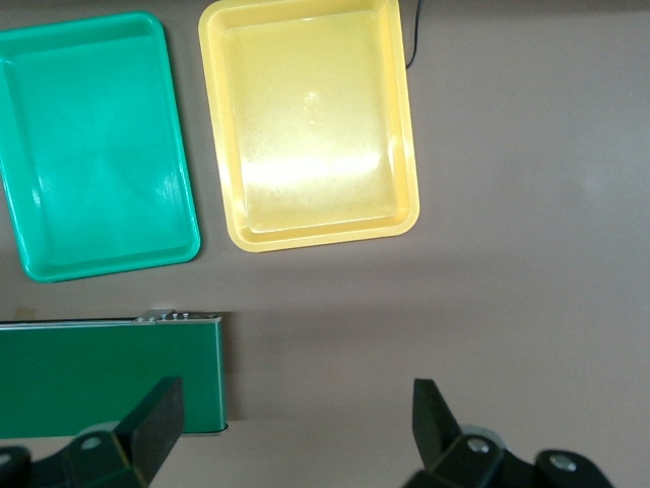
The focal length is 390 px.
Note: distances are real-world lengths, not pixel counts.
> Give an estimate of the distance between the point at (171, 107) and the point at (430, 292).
~17 inches
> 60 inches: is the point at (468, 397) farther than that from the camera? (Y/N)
N
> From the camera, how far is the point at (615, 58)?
~21 inches
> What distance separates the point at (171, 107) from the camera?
~21 inches
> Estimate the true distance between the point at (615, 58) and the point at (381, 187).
~15 inches
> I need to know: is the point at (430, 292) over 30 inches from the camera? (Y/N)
N
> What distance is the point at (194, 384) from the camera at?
~20 inches
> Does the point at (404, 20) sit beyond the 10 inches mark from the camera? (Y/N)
Y
